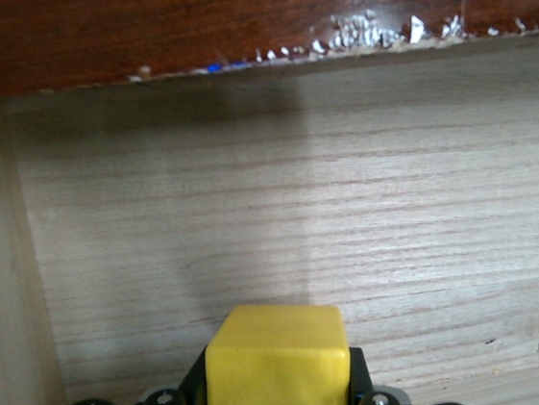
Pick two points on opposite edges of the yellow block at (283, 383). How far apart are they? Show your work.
True size ≈ 4.7 cm
Opposite edges: (207, 383), (348, 383)
Apparent size = 348 - 207 = 141 px
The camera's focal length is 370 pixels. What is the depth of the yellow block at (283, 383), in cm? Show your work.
Distance from the camera = focal length * true size / apparent size = 370 * 4.7 / 141 = 12.3 cm
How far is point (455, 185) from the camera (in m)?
0.203
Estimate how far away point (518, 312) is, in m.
0.213
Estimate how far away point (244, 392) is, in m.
0.124
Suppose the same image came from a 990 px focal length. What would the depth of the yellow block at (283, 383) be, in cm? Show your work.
Distance from the camera = focal length * true size / apparent size = 990 * 4.7 / 141 = 33.0 cm
